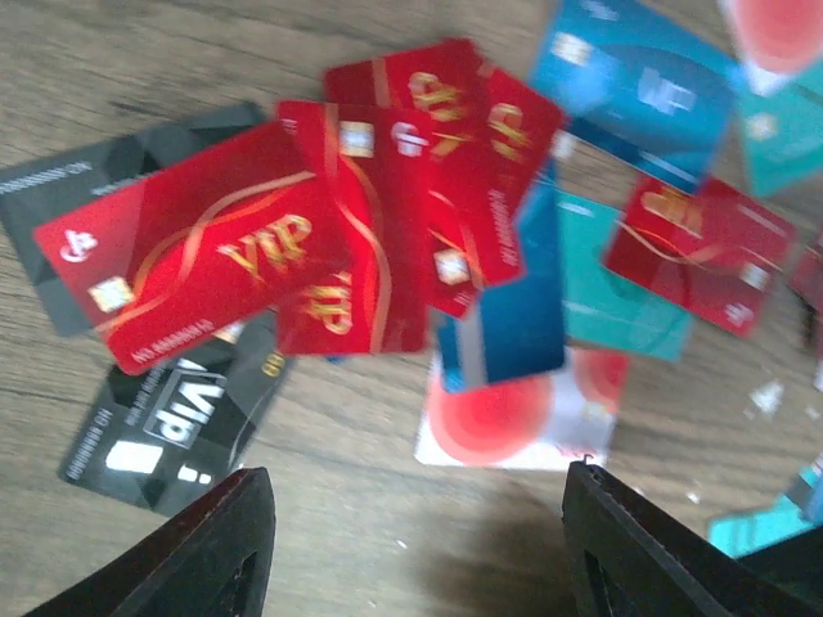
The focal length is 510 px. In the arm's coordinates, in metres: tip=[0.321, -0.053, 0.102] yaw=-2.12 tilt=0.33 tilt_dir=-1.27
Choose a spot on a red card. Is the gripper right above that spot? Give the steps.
Red card: at (187, 251)
Spot straight below the gripper: (360, 358)
Offset right in the image ≈ -0.056 m
Offset up in the image ≈ 0.042 m
Image right, in the arm's axes = (cos(yaw), sin(yaw)) = (cos(-2.12), sin(-2.12)) = (-0.522, -0.853)
Image up, in the arm's axes = (-sin(yaw), cos(yaw)) = (0.853, -0.522)
Move = offset right × image right + offset up × image up = -0.056 × (-0.522, -0.853) + 0.042 × (0.853, -0.522) = (0.065, 0.026) m
Goal = tip + move = (0.321, -0.053) + (0.065, 0.026) = (0.386, -0.027) m
Length of the move = √(0.065² + 0.026²) = 0.070 m
Lined up (within 0.02 m)? 0.070 ≥ 0.02, so no
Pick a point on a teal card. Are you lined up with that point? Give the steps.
Teal card: at (612, 314)
Spot straight below the gripper: (360, 358)
Offset right in the image ≈ 0.105 m
Offset up in the image ≈ 0.012 m
Image right, in the arm's axes = (cos(yaw), sin(yaw)) = (cos(-2.12), sin(-2.12)) = (-0.522, -0.853)
Image up, in the arm's axes = (-sin(yaw), cos(yaw)) = (0.853, -0.522)
Move = offset right × image right + offset up × image up = 0.105 × (-0.522, -0.853) + 0.012 × (0.853, -0.522) = (-0.045, -0.096) m
Goal = tip + move = (0.321, -0.053) + (-0.045, -0.096) = (0.276, -0.149) m
Length of the move = √((-0.045)² + (-0.096)²) = 0.106 m
Lined up (within 0.02 m)? 0.106 ≥ 0.02, so no
